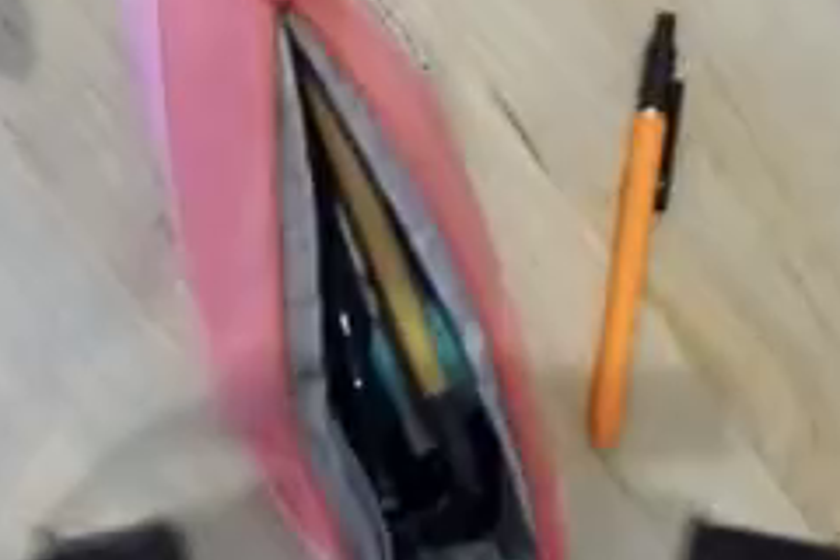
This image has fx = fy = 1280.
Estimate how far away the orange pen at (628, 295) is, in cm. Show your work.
True size ≈ 14.6 cm
Edge pixels: (604, 450), (673, 14)
Size in the image = √((673 − 604)² + (450 − 14)²) = 441 px
Distance = focal length × true size / size in the image = 1280 × 14.6 / 441 = 42.4 cm
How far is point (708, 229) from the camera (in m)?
0.439
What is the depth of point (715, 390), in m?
0.445
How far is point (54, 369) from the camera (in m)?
0.420
